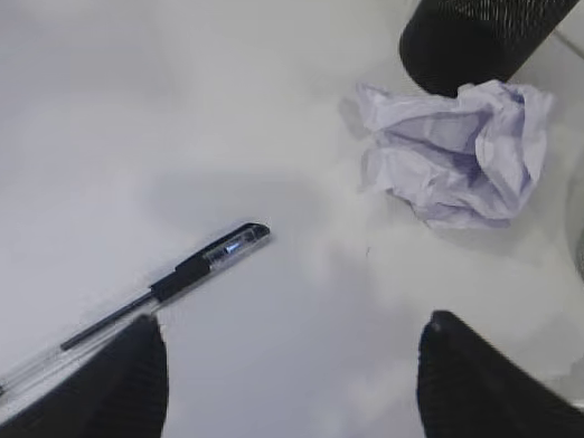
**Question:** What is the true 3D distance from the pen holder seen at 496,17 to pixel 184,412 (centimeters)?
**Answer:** 26.5 cm

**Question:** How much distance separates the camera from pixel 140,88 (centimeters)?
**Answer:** 32.7 cm

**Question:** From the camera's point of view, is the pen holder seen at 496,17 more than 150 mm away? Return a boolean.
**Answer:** true

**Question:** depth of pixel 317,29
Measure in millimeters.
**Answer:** 376 mm

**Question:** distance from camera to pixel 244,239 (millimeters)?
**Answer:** 291 mm

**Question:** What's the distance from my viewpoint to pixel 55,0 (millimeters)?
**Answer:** 343 mm

